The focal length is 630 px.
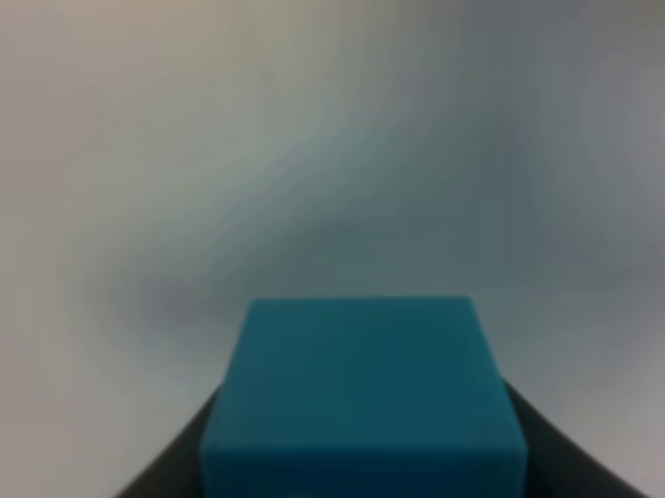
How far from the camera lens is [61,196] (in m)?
0.168

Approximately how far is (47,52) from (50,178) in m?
0.033

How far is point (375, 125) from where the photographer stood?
0.159 metres

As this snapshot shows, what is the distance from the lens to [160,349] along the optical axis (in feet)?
0.633

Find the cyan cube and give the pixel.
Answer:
[363,394]

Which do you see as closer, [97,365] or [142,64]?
[142,64]

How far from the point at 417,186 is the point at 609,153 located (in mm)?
51

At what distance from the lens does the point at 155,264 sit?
0.582 feet

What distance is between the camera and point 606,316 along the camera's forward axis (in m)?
0.196

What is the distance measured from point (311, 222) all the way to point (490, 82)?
0.059m

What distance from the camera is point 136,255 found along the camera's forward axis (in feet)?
0.579

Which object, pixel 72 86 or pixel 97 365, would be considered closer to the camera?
pixel 72 86

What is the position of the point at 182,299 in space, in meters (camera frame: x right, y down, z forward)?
(-0.044, 0.014, 0.184)

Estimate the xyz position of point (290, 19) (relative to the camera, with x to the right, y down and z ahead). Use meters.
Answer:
(-0.010, -0.053, 0.145)

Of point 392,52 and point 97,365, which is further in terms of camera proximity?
point 97,365

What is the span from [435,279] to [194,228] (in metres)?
0.071

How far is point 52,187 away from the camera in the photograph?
0.545 ft

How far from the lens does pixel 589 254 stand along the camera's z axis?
0.186 m
